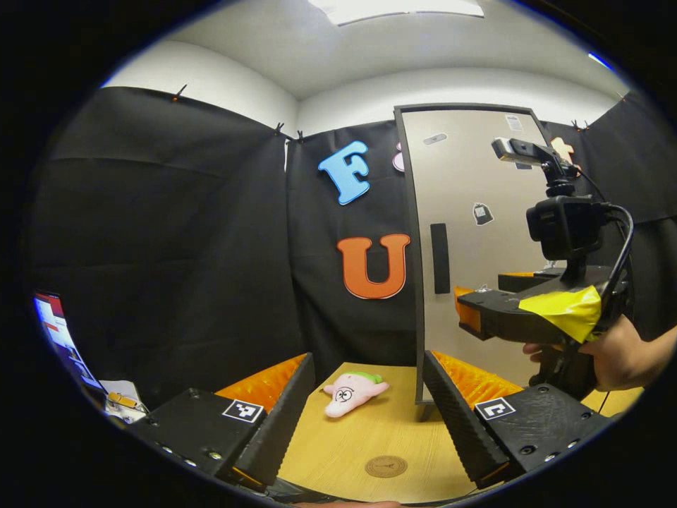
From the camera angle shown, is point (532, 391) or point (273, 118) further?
point (273, 118)

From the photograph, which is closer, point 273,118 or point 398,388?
point 398,388

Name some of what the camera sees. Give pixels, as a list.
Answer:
- wood-grain table [375,437]
- round coaster [386,466]

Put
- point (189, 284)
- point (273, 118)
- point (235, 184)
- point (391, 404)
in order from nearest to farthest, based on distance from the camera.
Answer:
point (391, 404) < point (189, 284) < point (235, 184) < point (273, 118)

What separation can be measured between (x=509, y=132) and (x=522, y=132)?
1.58 inches

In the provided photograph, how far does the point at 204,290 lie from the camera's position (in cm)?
70.9

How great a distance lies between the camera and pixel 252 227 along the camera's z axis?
2.907ft

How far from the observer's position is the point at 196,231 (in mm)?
698

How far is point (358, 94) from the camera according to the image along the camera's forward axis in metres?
1.33

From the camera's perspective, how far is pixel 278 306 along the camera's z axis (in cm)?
92.5

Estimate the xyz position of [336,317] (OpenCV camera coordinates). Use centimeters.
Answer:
(-1.3, 30.8, 93.0)

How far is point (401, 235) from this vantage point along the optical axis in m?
0.83

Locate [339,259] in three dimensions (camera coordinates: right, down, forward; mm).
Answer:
(4, 26, 958)

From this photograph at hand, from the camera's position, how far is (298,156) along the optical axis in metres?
1.08

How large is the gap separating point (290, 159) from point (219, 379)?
47.16 inches

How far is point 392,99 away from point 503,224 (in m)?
1.39

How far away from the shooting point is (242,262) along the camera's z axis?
2.746 ft

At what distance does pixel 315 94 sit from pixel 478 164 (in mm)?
1892
